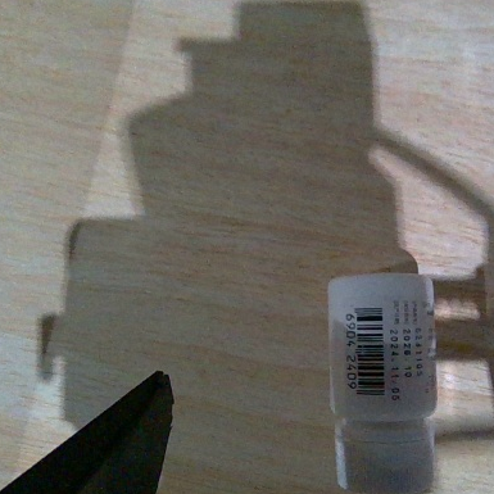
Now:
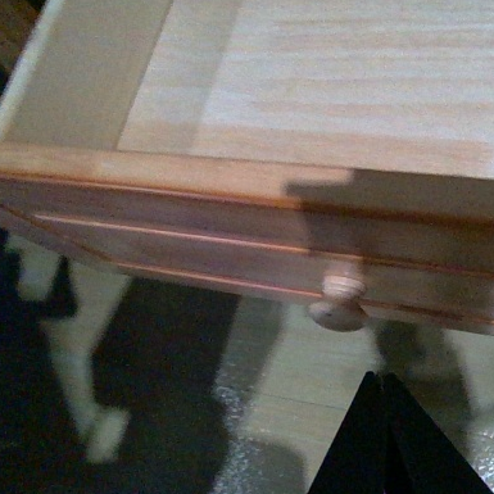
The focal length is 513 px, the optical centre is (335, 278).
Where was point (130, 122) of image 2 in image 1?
out of view
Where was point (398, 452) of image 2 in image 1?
on the gripper
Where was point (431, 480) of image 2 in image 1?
on the gripper
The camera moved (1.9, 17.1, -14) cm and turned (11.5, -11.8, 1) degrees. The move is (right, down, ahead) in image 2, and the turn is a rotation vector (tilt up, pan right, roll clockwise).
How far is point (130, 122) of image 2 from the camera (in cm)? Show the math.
In image 1: out of view, so can't triangulate
Depth by eye ≈ 31.8 cm
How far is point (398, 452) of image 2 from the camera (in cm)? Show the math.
In image 1: it moves with the camera, so can't triangulate
Depth by eye ≈ 7.8 cm
